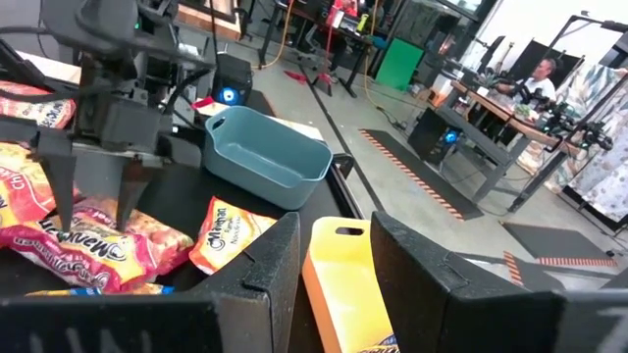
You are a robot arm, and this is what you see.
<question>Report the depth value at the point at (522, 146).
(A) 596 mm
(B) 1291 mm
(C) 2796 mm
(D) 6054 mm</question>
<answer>C</answer>
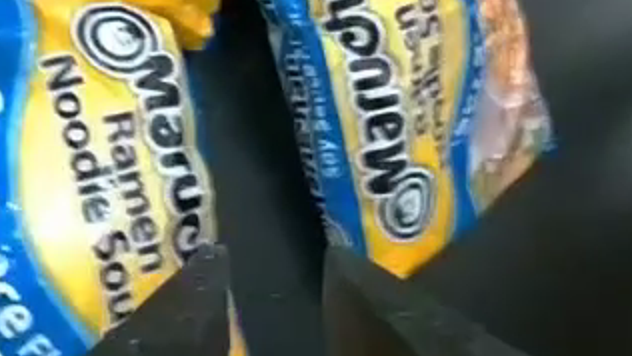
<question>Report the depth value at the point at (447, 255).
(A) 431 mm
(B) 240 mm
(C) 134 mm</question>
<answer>B</answer>
